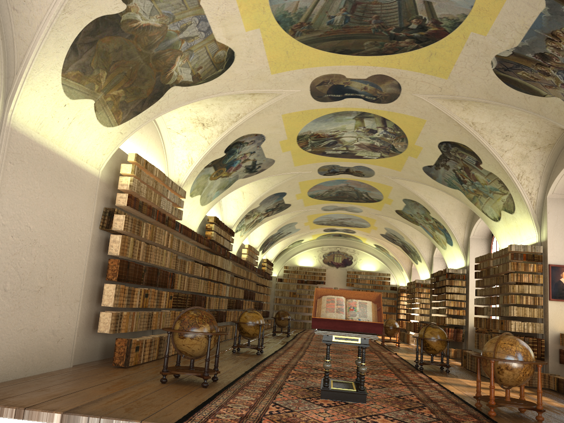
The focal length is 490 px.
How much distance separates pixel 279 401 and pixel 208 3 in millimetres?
7144

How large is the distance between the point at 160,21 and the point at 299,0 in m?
2.69

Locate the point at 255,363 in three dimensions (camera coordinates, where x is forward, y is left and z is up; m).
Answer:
(13.18, 0.72, -3.85)

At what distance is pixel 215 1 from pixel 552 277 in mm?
11300

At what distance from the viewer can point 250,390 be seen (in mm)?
8862

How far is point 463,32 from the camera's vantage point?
9.73 m

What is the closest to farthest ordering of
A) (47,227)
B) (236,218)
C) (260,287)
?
(47,227), (236,218), (260,287)

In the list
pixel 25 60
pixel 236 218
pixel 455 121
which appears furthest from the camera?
pixel 236 218

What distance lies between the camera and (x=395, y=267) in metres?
39.2

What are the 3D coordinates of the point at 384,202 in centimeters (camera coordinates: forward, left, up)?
(2492, -524, 93)

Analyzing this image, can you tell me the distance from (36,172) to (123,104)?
252cm

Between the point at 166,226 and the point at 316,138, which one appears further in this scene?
the point at 316,138

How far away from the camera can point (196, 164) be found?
592 inches

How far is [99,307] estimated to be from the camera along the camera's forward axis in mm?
11293

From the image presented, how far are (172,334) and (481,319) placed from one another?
1114 centimetres

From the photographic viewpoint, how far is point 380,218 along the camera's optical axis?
28.8 m

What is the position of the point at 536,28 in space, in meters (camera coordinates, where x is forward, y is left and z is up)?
(8.77, -4.57, 3.45)

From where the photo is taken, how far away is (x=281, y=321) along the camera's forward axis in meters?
26.4

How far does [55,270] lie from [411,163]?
42.5ft

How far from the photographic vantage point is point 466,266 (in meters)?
21.8

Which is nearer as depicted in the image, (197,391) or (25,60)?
(25,60)

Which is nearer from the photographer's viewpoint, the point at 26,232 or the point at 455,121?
the point at 26,232

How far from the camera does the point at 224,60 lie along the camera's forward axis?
10911 millimetres
